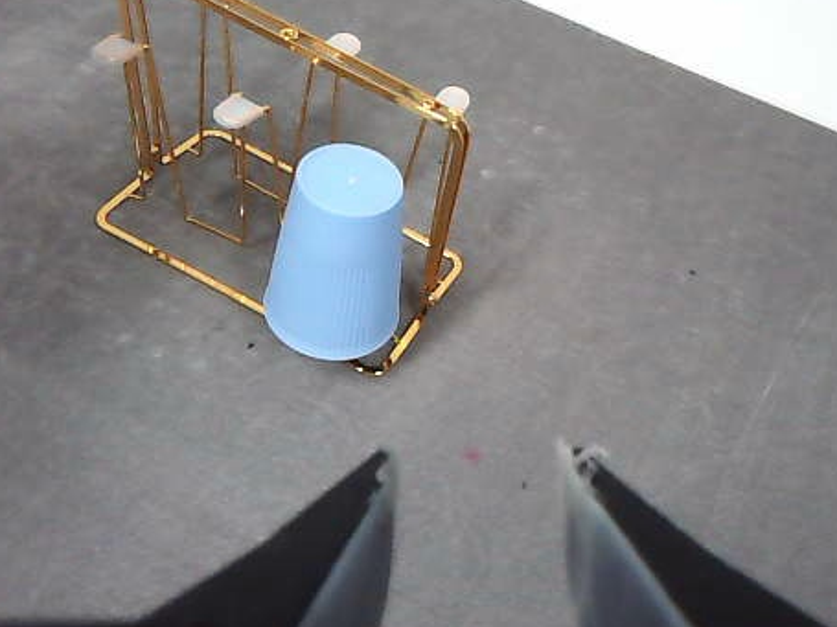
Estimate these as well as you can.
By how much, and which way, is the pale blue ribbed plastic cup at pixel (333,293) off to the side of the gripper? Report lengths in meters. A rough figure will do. Just about 0.09 meters left.
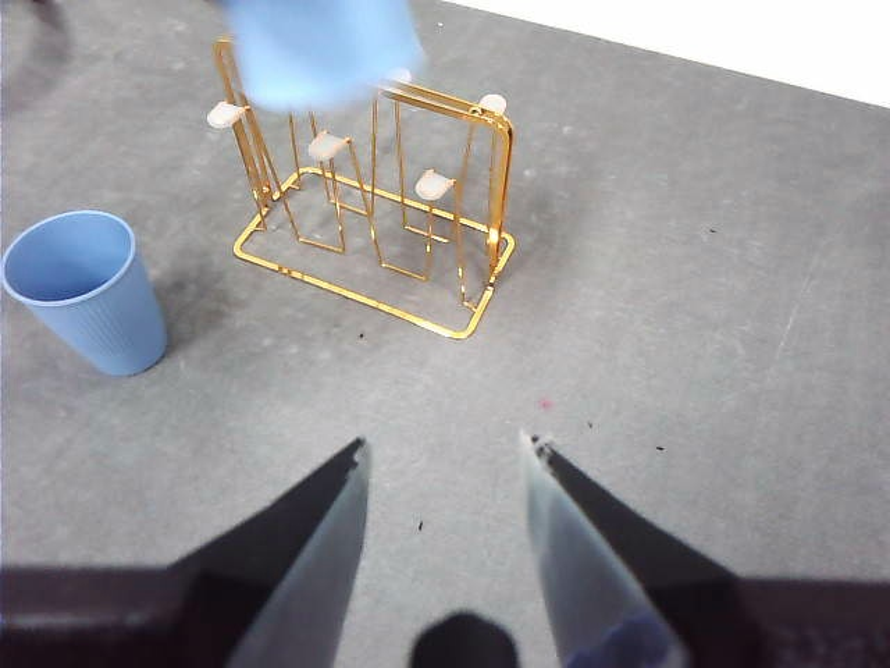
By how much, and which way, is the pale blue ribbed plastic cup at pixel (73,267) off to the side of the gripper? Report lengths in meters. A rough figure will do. Just about 0.27 meters left.
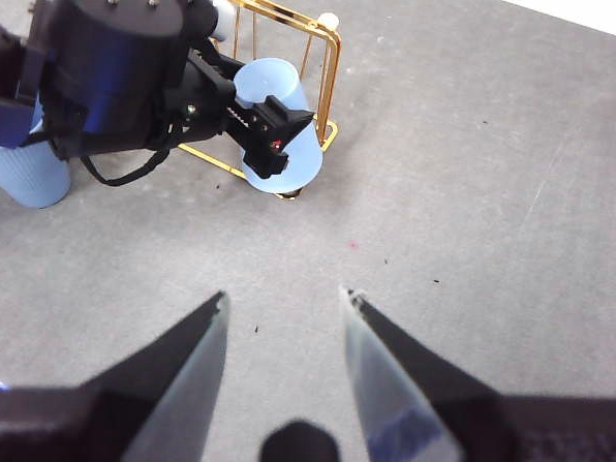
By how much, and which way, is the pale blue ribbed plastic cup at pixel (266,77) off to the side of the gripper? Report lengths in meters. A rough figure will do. Just about 0.02 meters left.
